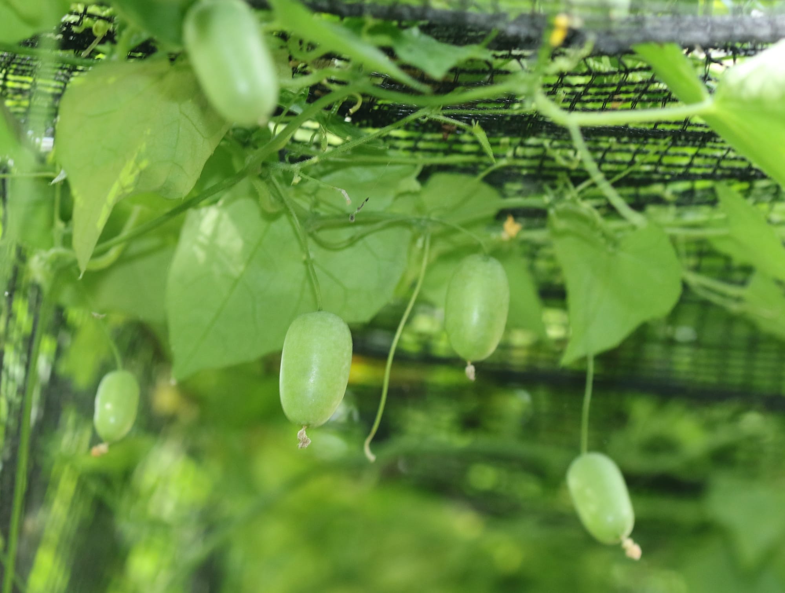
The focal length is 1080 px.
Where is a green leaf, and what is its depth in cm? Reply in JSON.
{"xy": [265, 283], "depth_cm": 30.0}
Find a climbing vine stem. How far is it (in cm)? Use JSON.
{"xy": [395, 345], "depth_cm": 29.1}
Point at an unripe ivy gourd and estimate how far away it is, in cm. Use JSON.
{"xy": [314, 369], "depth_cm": 23.8}
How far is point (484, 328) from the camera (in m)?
0.265
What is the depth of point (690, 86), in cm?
23.5
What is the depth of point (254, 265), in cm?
30.1
